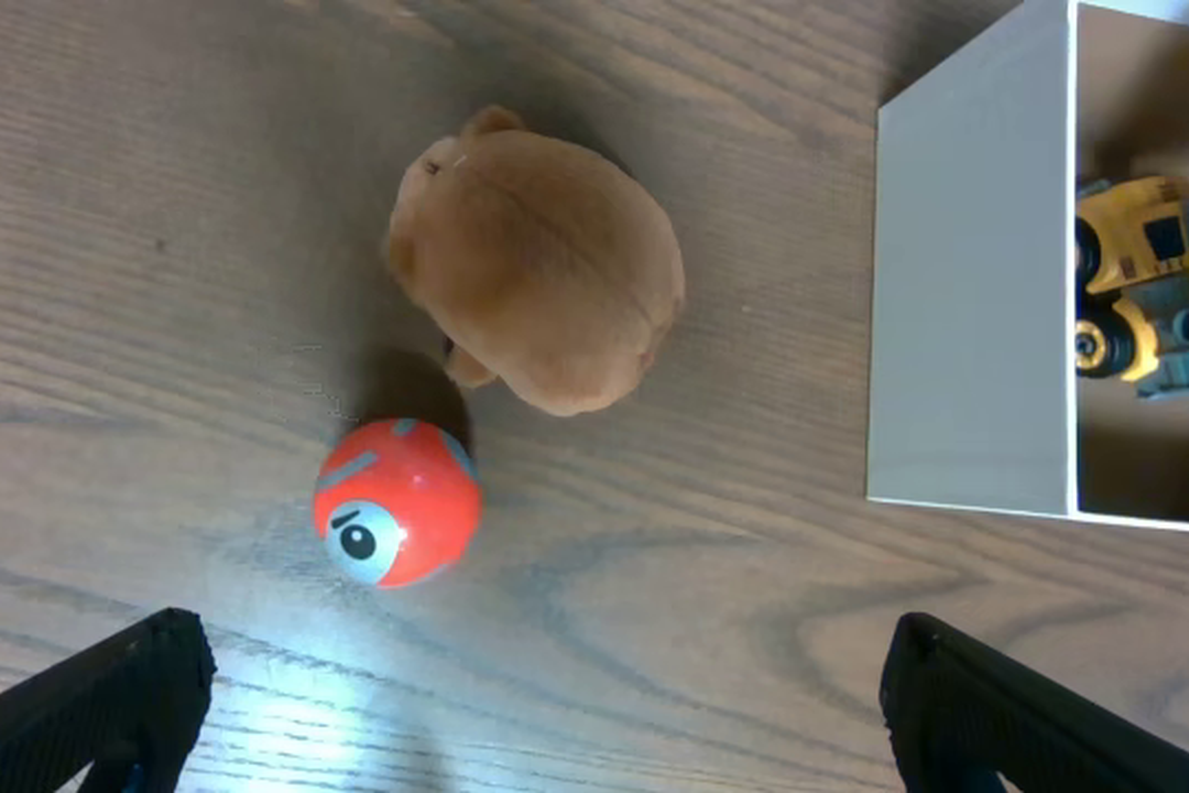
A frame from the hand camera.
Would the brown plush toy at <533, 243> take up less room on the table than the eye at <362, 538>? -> no
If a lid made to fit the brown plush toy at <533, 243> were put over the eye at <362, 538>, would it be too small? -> no
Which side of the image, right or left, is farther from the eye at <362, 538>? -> right
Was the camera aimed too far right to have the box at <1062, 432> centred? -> no
